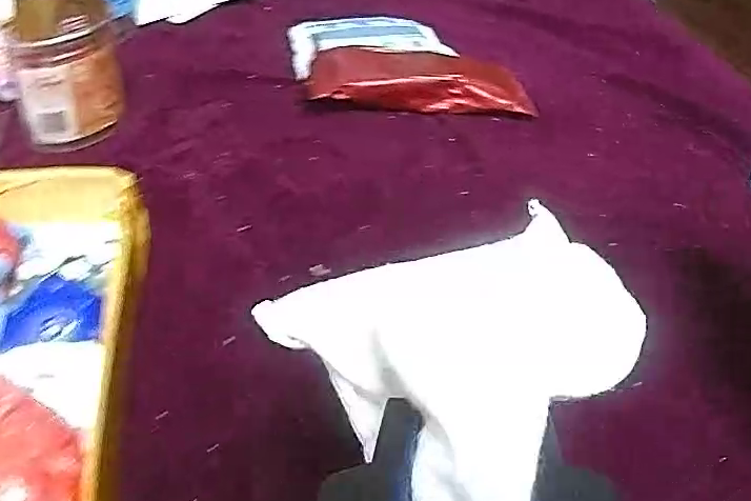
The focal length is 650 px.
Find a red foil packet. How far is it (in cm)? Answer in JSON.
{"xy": [404, 81], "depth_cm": 45.6}
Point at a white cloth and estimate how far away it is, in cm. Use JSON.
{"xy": [485, 333], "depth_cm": 11.5}
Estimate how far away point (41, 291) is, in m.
0.252
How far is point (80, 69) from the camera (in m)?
0.353
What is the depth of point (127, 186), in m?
0.300
